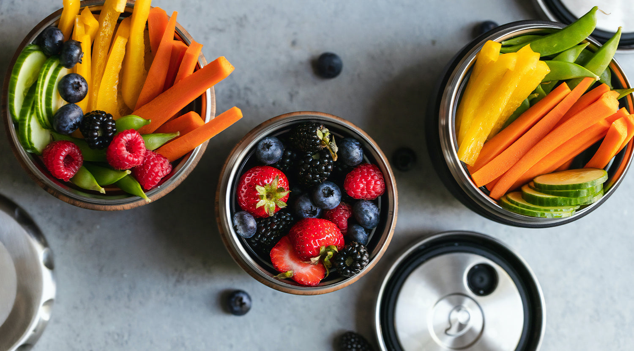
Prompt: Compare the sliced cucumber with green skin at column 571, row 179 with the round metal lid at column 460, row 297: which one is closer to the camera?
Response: sliced cucumber with green skin

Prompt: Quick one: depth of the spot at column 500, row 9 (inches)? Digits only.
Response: 13.2

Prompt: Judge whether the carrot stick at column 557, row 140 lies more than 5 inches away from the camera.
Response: Yes.

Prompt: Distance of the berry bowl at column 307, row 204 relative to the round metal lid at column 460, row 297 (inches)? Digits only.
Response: 5.0

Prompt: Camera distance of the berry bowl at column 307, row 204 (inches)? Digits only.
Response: 10.7

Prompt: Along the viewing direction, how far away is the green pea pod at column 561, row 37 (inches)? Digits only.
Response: 10.8

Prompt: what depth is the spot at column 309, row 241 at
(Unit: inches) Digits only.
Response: 10.0

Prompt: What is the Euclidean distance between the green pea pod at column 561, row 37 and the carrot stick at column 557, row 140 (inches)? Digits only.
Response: 2.2

